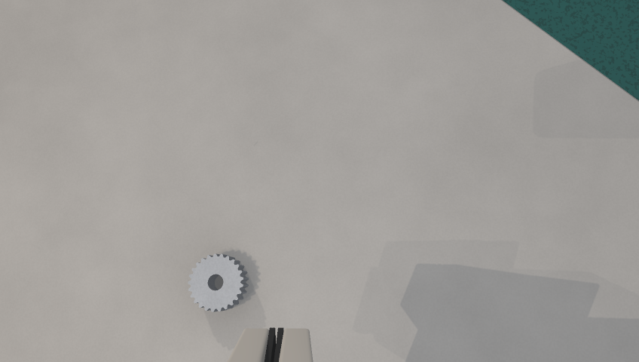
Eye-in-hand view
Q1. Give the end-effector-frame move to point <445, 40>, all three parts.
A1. Right by 7.2 centimeters, up by 6.9 centimeters, forward by 13.1 centimeters

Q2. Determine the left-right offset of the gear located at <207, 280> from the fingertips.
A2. Left by 3.6 centimeters

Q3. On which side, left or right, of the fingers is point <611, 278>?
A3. Right

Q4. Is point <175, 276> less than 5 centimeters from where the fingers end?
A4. No

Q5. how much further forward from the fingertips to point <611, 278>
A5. Approximately 6.3 centimeters

